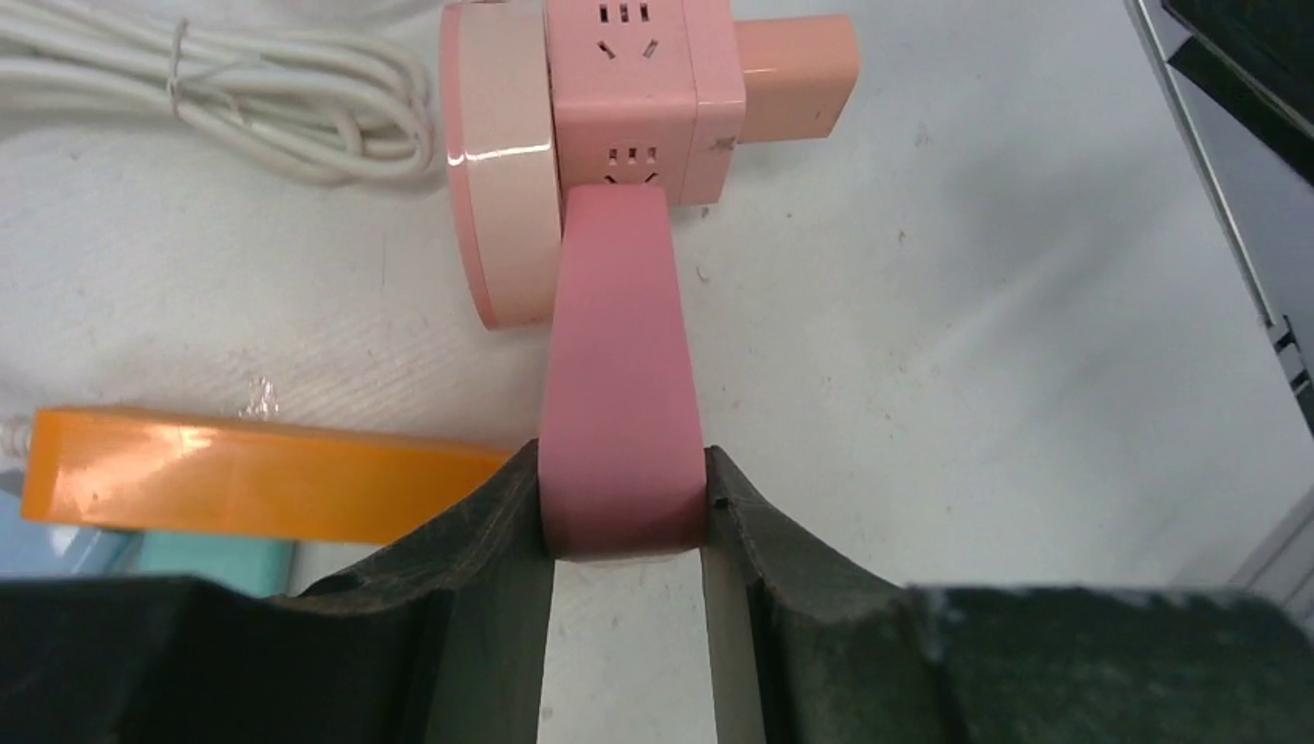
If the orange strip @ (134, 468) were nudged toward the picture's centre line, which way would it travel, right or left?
right
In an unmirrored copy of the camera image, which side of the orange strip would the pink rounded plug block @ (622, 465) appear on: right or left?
right
